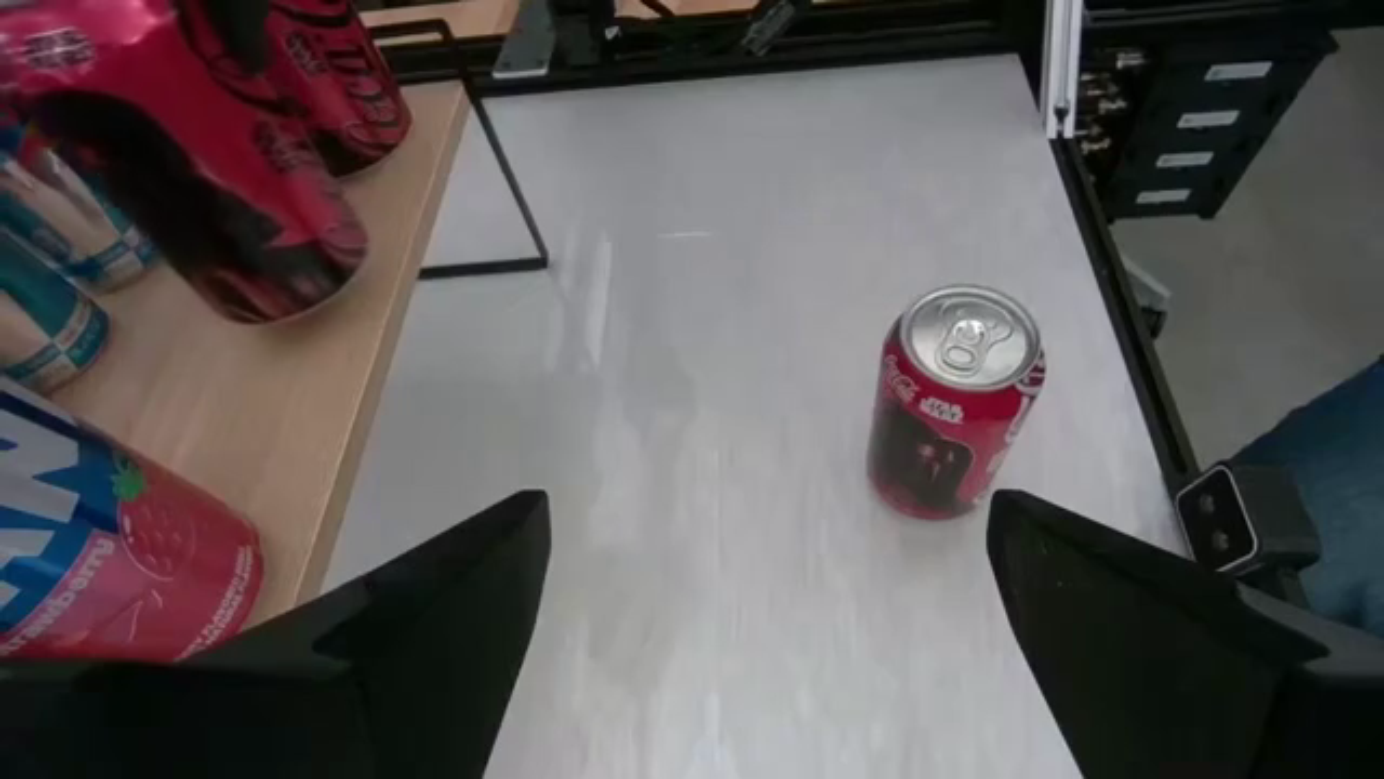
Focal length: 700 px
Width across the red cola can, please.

0.061 m

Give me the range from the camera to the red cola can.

It's about 0.275 m away.

